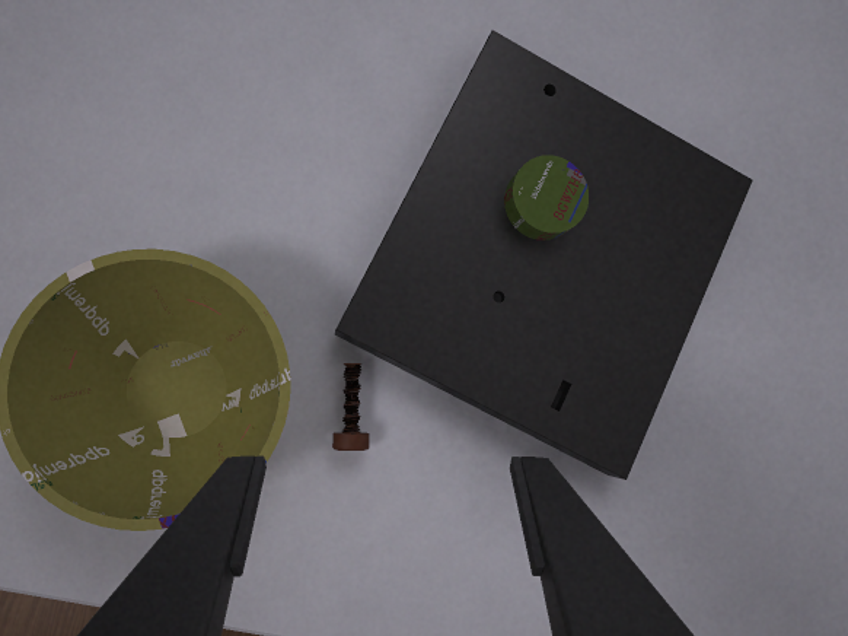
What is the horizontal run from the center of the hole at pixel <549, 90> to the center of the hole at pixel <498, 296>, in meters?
0.10 m.
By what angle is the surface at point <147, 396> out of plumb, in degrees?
90°.
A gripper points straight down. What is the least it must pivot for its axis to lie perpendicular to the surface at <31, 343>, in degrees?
72°.
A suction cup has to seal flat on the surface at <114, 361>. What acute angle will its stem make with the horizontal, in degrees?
40°.
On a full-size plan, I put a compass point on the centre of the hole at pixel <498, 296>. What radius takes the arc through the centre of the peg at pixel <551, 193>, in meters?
0.05 m.
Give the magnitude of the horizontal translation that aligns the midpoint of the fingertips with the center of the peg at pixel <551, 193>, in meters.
0.13 m.
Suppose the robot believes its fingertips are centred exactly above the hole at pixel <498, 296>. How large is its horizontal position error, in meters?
0.08 m.
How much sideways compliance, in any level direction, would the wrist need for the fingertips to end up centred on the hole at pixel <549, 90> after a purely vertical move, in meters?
0.17 m.
